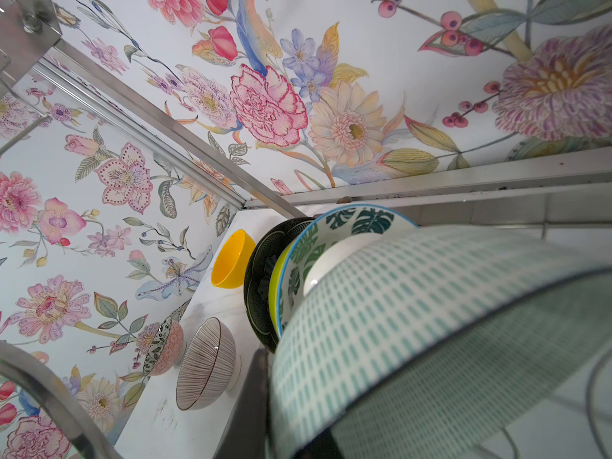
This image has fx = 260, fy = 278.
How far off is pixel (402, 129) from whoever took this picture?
30 centimetres

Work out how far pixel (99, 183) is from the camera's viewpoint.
61 centimetres

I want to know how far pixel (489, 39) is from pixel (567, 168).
12 centimetres

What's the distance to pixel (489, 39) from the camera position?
20 centimetres

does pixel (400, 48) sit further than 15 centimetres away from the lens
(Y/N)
Y

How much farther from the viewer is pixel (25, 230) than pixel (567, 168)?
31 centimetres

